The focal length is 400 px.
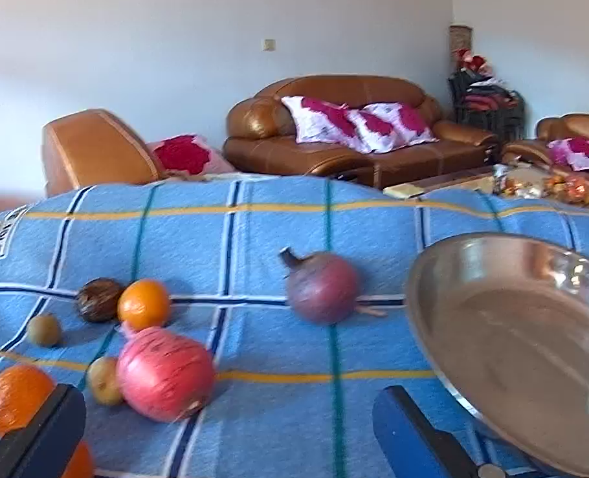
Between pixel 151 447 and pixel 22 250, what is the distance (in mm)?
245

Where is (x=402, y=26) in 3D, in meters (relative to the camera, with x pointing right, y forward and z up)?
(1.106, 3.363, 2.044)

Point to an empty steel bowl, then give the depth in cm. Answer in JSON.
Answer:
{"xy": [545, 352], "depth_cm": 23.4}

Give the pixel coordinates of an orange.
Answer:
[74, 475]

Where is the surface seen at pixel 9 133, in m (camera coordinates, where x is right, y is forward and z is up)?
(-1.587, 1.795, 0.660)

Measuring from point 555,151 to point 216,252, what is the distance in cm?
339.8

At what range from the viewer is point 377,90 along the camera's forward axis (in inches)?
119.65

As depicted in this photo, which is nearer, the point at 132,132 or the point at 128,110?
the point at 132,132

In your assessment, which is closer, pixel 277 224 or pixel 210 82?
pixel 277 224

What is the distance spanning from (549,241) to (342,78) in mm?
2883

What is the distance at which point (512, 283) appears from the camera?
29.2 cm

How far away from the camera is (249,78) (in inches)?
104.05

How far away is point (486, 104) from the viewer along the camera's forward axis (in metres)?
3.346

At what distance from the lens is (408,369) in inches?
8.97

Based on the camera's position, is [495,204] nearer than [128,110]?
Yes

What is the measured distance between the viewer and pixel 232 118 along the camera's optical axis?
2.581 meters

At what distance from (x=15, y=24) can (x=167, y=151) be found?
125.6cm

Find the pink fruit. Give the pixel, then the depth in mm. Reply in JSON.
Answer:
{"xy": [164, 370], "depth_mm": 171}

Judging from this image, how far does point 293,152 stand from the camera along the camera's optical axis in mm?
2166

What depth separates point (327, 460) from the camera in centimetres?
16.9
